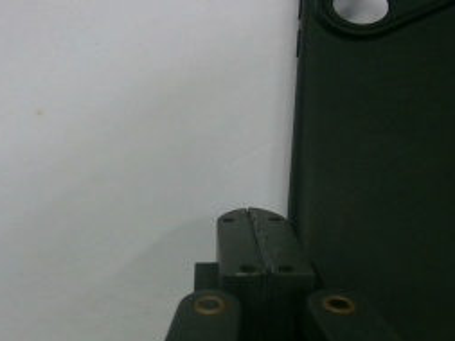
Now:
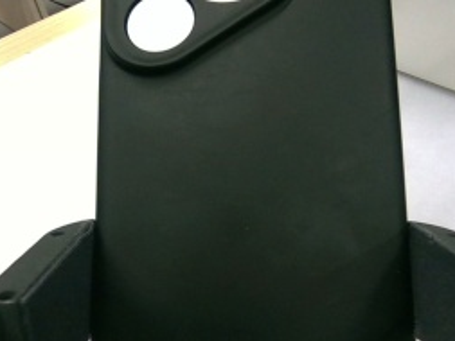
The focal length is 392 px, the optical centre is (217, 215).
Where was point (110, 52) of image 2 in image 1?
moved
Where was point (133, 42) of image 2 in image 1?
moved
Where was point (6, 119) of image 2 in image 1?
out of view
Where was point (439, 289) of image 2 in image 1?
on the gripper
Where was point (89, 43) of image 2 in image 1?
out of view
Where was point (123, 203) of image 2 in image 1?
moved
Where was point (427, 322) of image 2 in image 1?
on the gripper
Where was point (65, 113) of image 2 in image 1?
out of view
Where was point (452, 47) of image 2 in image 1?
out of view
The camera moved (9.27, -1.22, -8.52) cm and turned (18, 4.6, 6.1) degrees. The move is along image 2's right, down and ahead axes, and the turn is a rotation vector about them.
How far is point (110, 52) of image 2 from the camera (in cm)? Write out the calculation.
In image 1: it moved, so can't triangulate
Estimated depth ~ 9.2 cm
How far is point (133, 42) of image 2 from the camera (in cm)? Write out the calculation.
In image 1: it moved, so can't triangulate
Estimated depth ~ 9.4 cm
